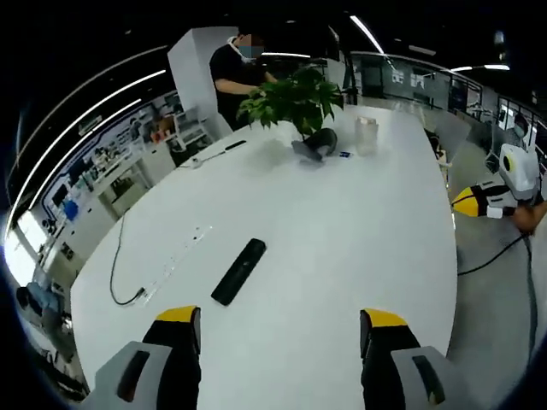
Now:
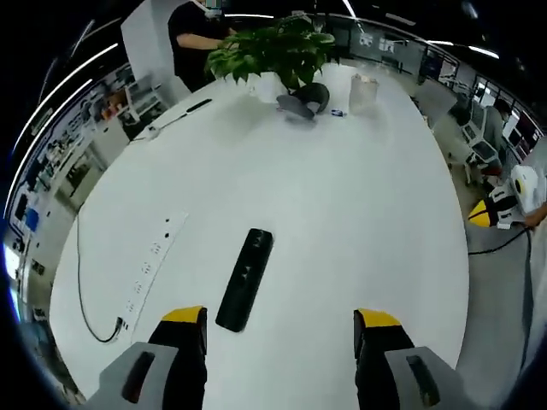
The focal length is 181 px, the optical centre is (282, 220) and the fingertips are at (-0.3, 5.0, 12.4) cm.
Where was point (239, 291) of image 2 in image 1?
[236, 275]
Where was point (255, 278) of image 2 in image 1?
[248, 270]
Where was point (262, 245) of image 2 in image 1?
[257, 250]
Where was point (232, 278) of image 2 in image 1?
[231, 268]
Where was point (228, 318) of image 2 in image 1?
[222, 293]
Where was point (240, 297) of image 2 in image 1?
[235, 280]
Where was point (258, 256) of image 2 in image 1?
[252, 257]
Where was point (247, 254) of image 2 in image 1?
[245, 254]
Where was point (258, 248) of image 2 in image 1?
[254, 252]
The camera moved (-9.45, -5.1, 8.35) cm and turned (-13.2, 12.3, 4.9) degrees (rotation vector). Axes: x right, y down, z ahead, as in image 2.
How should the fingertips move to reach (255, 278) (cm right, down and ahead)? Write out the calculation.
In image 1: (248, 270)
Lens distortion: small
Without the rotation = (248, 270) rotated by (13.2, -12.3, -4.9) degrees = (210, 233)
Disparity in x = 210 - 255 = -45 px
Pixels from centre = 210 - 282 = -72 px
Depth = (focal length · move right - pixels from centre · move ahead) / disparity = (181 · (-9.45) - (-72) · 8.35) / (-45) = (-1710.45 - (-601.2)) / (-45) = -1109.25 / (-45) = 24.6 cm
Right of the camera ≈ -4.0 cm
Down from the camera ≈ 8.2 cm
Offset = (right, down, depth) - fingertips = (-4.0, 8.2, 24.6) - (-0.3, 5.0, 12.4) = (-3.7, 3.2, 12.2) cm
Would closing now pinch that exact spot? no
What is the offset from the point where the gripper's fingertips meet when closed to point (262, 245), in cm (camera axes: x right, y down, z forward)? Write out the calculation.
In image 1: (257, 250)
Lens distortion: small
Without the rotation = (257, 250) rotated by (13.2, -12.3, -4.9) degrees = (217, 212)
Disparity in x = 217 - 262 = -45 px
Pixels from centre = 217 - 282 = -65 px
Depth = (focal length · move right - pixels from centre · move ahead) / disparity = (181 · (-9.45) - (-65) · 8.35) / (-45) = (-1710.45 - (-542.75)) / (-45) = -1167.7 / (-45) = 25.9 cm
Right of the camera = (x - centre x) · depth / focal length = (262 - 282) · 25.9 / 181 = -2.9 cm
Down from the camera = (y - centre y) · depth / focal length = (245 - 220) · 25.9 / 181 = 3.6 cm
Offset = (right, down, depth) - fingertips = (-2.9, 3.6, 25.9) - (-0.3, 5.0, 12.4) = (-2.6, -1.4, 13.5) cm
Would closing now pinch that exact spot? no
